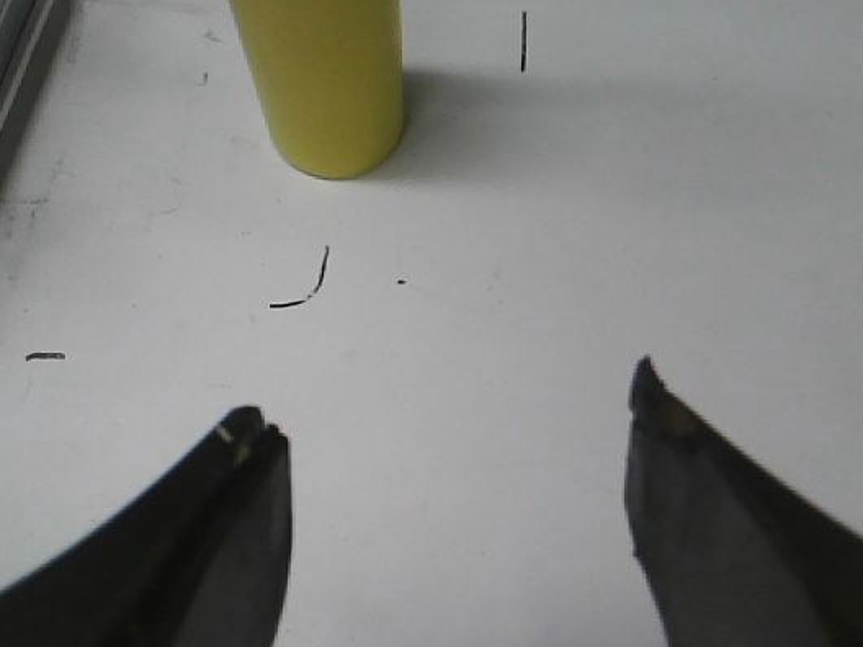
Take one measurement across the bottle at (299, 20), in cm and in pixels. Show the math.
Actual span ≈ 5.8 cm
Edges: (237, 23), (399, 17)
Apparent span = √((399 − 237)² + (23 − 17)²) = 162 px
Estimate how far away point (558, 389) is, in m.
0.33
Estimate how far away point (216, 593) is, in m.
0.09
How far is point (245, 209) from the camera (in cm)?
35.9
